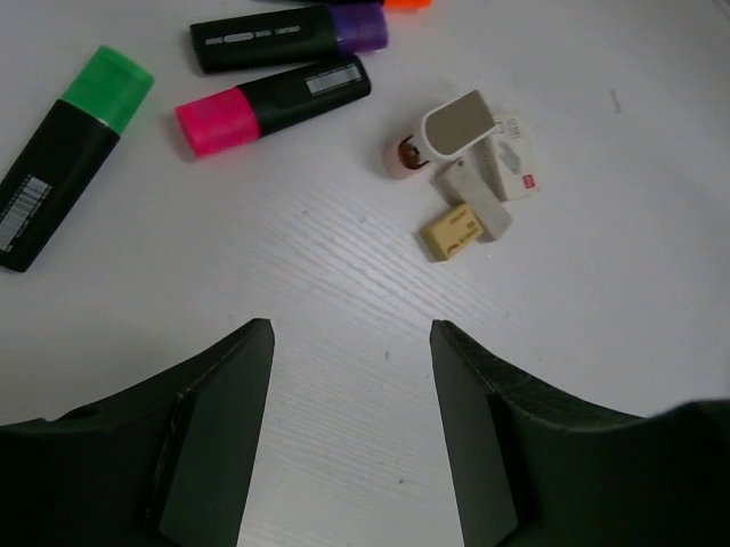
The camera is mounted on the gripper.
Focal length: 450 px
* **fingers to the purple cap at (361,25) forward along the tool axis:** 17.8 centimetres
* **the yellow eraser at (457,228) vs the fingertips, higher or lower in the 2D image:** higher
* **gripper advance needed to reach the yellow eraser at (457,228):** 10.8 centimetres
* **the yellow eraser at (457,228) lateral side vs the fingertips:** right
